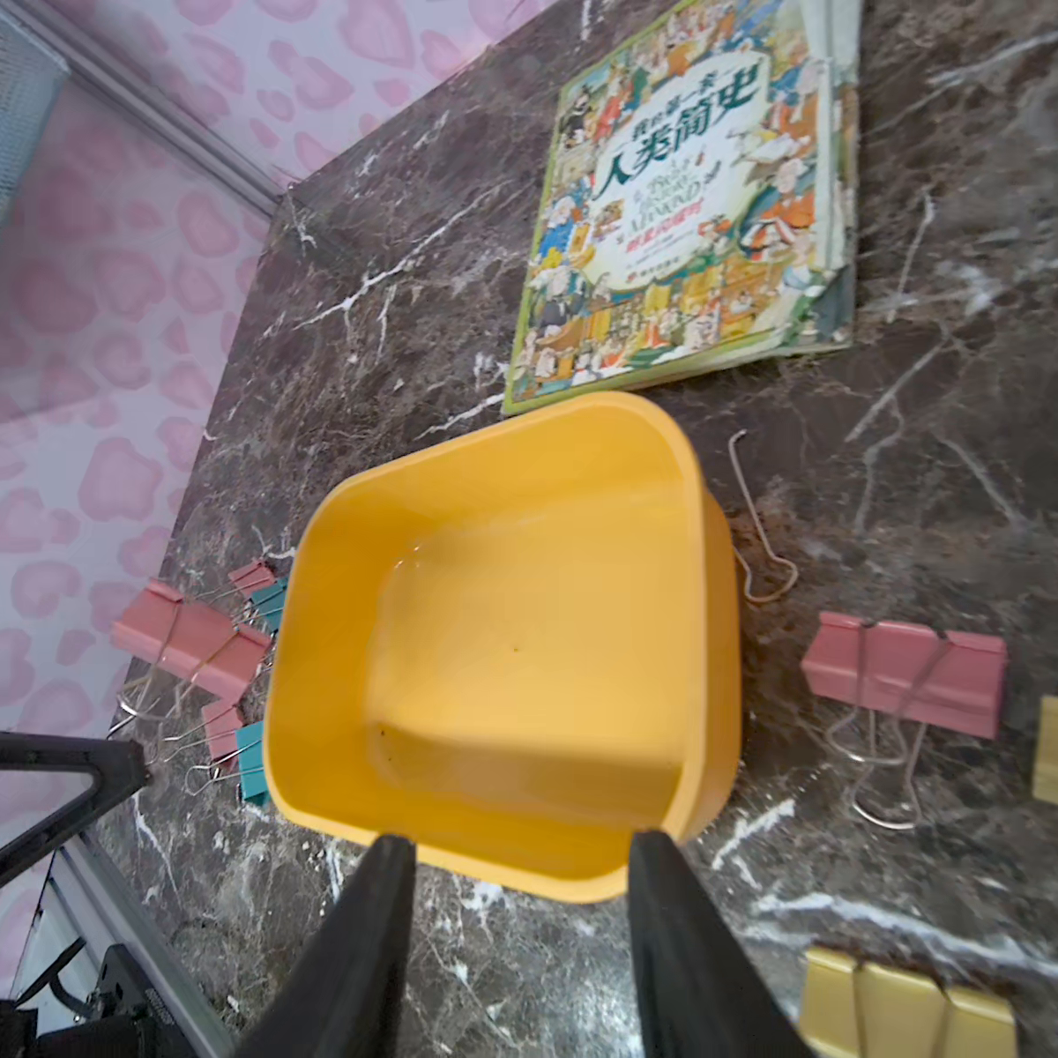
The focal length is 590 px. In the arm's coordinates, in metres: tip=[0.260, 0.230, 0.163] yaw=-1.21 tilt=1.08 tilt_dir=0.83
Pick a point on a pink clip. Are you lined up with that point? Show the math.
Pink clip: at (955, 699)
Where the gripper would land if it went straight down: (805, 852)
Gap right in the picture ≈ 0.055 m
Gap up in the picture ≈ 0.038 m
Picture right, in the arm's axes = (cos(yaw), sin(yaw)) = (cos(-1.21), sin(-1.21)) = (0.353, -0.936)
Picture up, in the arm's axes = (-sin(yaw), cos(yaw)) = (0.936, 0.353)
Move = gap right × picture right + gap up × picture up = 0.055 × (0.353, -0.936) + 0.038 × (0.936, 0.353) = (0.055, -0.038) m
New position = tip + move = (0.260, 0.230) + (0.055, -0.038) = (0.315, 0.192) m
Distance to move = √(0.055² + (-0.038)²) = 0.067 m
Lined up (within 0.02 m)? 0.067 ≥ 0.02, so no
